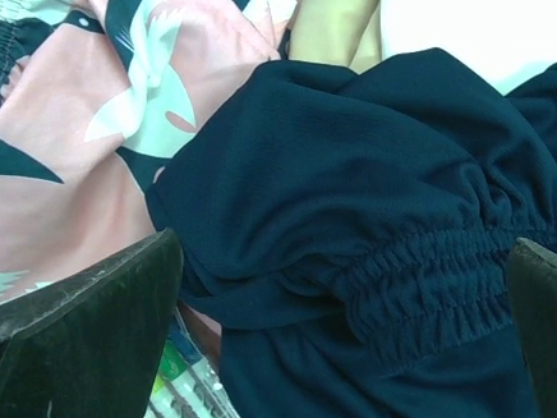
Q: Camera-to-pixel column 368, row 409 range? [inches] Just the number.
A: 10.4
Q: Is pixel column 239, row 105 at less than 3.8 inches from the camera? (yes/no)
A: No
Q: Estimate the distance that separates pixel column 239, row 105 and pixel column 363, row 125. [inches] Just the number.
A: 2.0
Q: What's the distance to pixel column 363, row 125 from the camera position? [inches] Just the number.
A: 8.9
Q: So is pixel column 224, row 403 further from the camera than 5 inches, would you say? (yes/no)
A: Yes
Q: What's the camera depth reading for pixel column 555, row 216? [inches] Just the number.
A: 9.3
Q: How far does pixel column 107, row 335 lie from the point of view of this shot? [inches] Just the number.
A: 4.4
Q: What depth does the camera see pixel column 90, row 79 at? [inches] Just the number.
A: 9.9
